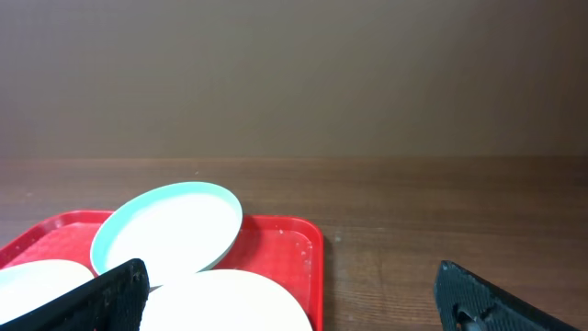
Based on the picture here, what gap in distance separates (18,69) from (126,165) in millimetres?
281

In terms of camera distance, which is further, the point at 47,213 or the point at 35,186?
the point at 35,186

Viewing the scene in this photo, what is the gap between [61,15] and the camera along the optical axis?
0.545m

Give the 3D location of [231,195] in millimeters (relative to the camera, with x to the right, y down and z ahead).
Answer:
(-82, 43, 414)

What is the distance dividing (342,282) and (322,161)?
12.27 inches

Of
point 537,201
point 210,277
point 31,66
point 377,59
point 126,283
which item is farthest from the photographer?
point 31,66

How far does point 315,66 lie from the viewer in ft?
1.792

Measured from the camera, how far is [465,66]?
52.3 cm

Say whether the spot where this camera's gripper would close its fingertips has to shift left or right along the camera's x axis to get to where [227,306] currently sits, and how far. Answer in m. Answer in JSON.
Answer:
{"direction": "left", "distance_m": 0.063}

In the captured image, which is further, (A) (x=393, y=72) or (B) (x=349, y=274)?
(A) (x=393, y=72)

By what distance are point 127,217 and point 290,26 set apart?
402mm

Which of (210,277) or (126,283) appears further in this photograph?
(210,277)

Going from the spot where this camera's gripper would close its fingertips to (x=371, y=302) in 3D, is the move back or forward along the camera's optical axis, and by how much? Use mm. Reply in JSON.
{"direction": "forward", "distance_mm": 205}

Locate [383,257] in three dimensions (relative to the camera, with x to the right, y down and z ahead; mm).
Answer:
(110, 112, 356)

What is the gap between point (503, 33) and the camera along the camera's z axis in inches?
19.48

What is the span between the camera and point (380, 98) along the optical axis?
561 millimetres

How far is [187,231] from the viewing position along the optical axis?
40.4 cm

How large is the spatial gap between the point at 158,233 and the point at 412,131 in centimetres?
48.2

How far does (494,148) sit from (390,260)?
15.60 inches

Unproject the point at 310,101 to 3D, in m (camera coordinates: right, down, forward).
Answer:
(0.036, -0.121, 0.576)

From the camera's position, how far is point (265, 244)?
383 millimetres

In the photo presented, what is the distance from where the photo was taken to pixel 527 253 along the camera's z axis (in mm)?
350

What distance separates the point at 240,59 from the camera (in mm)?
552

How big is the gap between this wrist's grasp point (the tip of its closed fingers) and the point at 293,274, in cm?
25.6

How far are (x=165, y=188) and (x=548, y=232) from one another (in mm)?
527

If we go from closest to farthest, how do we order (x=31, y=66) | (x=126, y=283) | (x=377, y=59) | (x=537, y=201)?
(x=126, y=283) → (x=537, y=201) → (x=377, y=59) → (x=31, y=66)

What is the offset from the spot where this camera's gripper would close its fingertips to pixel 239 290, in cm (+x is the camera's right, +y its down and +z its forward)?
(-5.2, 9.2, 20.5)
